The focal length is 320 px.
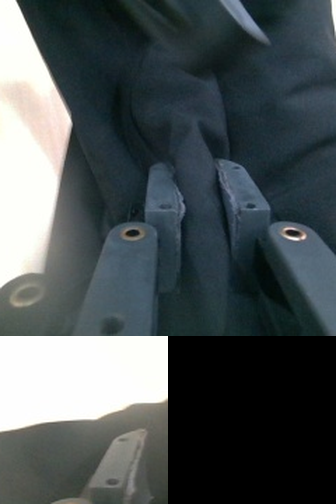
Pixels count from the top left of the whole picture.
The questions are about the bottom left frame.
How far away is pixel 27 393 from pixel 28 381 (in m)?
0.01

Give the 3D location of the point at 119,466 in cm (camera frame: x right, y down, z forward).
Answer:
(0.9, 1.2, 8.3)

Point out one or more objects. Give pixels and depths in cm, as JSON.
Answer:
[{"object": "cloth", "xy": [9, 480], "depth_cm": 18.9}]

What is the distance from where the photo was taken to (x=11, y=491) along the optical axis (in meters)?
0.18

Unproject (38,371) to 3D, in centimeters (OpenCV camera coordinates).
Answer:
(-3.3, -3.7, 26.7)

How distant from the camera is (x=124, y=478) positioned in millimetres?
76

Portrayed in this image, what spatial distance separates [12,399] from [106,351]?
3.20 inches

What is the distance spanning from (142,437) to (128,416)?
3.79 inches

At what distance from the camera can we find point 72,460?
7.50 inches

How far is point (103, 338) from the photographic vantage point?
28.1 cm

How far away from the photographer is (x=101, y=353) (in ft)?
0.89

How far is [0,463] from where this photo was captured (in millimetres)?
195

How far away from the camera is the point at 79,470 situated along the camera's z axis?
187 millimetres

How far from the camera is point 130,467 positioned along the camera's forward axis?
0.08m
